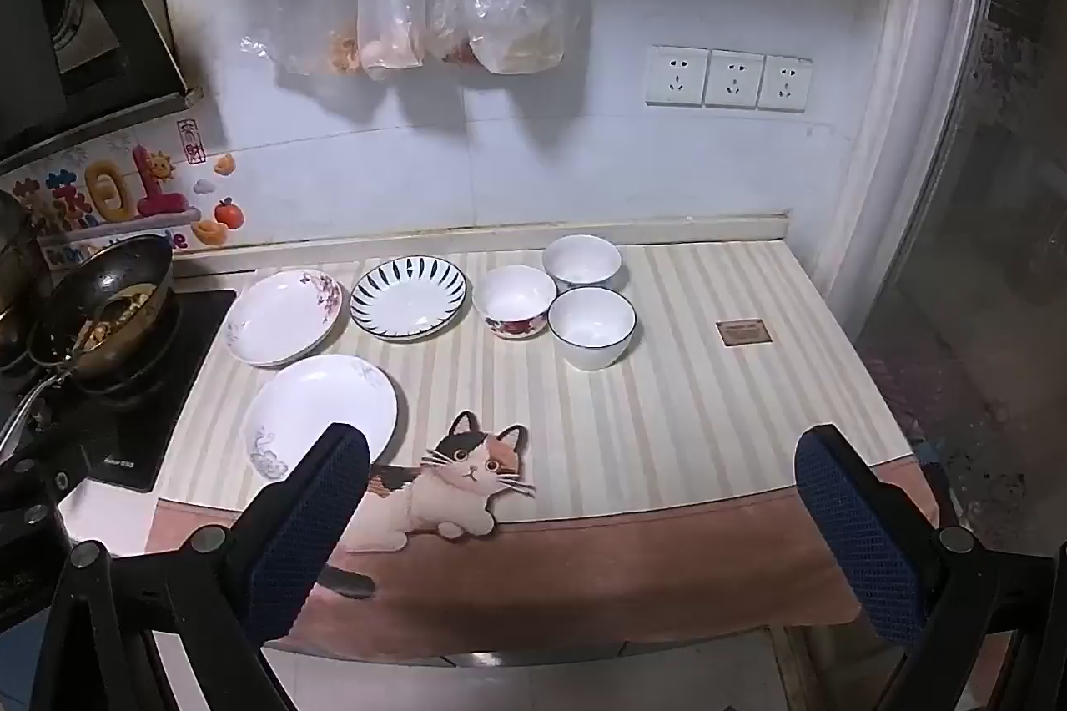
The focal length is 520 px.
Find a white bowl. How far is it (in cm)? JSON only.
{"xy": [591, 321], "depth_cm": 69.9}
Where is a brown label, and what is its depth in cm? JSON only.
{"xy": [735, 333], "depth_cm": 73.2}
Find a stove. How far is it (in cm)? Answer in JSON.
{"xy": [147, 385], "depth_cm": 56.5}
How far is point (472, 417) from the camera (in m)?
0.608
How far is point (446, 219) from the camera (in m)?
0.830
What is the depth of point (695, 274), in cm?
83.2
